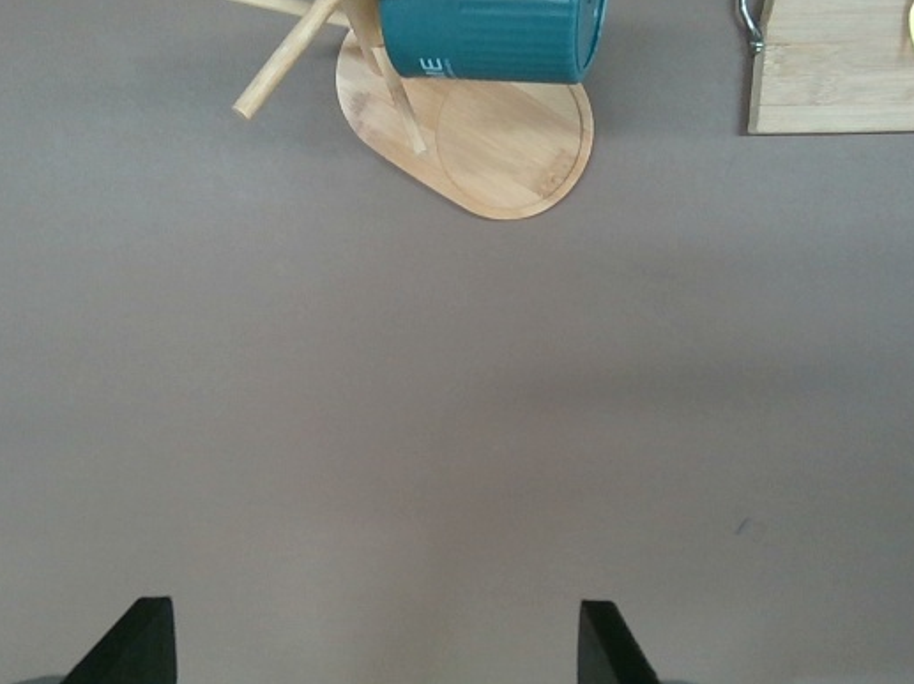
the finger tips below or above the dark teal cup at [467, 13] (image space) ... below
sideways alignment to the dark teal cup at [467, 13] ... right by 3.3 centimetres
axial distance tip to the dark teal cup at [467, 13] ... 17.3 centimetres
